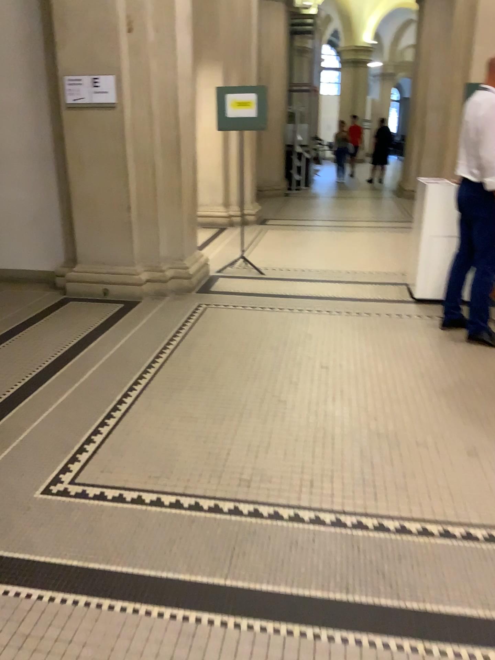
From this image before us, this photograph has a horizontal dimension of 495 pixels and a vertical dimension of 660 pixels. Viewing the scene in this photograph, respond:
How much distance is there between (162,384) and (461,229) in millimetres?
2352

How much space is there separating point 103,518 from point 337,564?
2.96 ft

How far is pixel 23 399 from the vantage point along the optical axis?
3.05m

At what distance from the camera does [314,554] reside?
1960 mm

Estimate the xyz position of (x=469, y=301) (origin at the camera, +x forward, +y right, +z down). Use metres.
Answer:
(3.92, 1.59, -0.15)

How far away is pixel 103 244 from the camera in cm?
487

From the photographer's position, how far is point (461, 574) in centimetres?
187

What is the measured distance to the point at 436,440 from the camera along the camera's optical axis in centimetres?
270

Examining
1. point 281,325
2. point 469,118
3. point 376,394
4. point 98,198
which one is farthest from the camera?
point 98,198

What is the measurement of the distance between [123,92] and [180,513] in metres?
3.58

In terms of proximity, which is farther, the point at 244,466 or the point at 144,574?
the point at 244,466

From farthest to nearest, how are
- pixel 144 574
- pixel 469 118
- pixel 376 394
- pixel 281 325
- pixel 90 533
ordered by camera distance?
pixel 281 325 → pixel 469 118 → pixel 376 394 → pixel 90 533 → pixel 144 574

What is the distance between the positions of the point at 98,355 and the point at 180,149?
6.82 ft

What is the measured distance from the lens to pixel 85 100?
453cm

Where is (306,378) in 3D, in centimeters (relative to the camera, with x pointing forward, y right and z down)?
(337, 37, 34)

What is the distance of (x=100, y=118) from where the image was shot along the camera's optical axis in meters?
4.50

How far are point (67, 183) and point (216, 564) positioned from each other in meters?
4.04

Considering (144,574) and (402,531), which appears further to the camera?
(402,531)

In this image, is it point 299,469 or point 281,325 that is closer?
point 299,469

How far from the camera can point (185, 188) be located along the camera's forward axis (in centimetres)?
489

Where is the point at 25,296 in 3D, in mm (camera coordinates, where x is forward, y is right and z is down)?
(4891, -1964, -234)

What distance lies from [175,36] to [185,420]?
319 centimetres

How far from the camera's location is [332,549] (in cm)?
199
